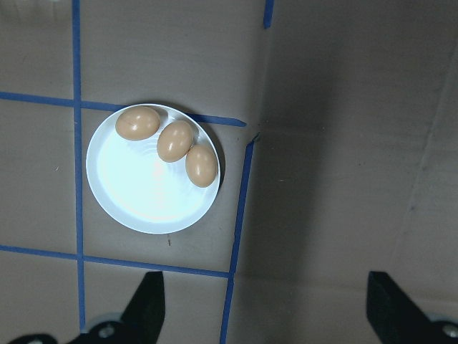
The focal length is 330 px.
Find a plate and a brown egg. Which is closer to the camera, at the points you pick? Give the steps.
Plate: pixel (148, 193), depth ~ 47.2 cm
Brown egg: pixel (137, 123), depth ~ 40.9 cm
Comparison: 40.9 < 47.2
Closer to the camera: brown egg
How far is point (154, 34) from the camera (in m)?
0.412
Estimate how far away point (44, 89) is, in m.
0.438
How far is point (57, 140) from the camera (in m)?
0.458
